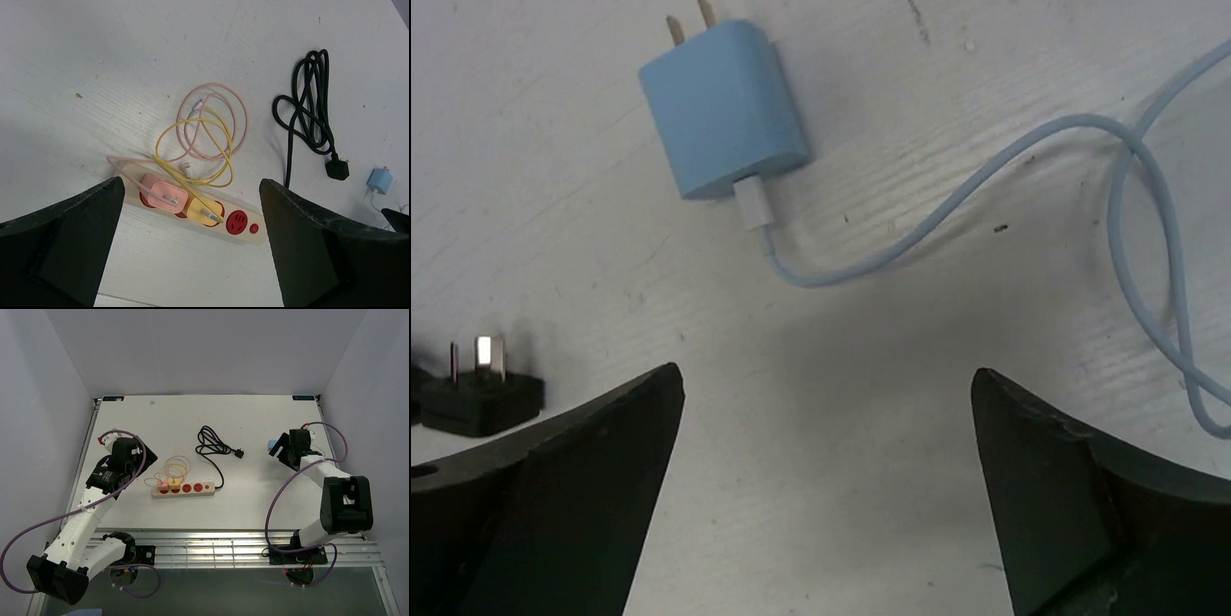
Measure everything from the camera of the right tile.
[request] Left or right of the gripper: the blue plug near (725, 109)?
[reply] Easy: left.
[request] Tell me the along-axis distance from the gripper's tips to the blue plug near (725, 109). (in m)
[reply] Still 0.071 m.
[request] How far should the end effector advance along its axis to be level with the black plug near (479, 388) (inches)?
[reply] I'd say 1.3 in.
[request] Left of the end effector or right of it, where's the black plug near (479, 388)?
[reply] Left.
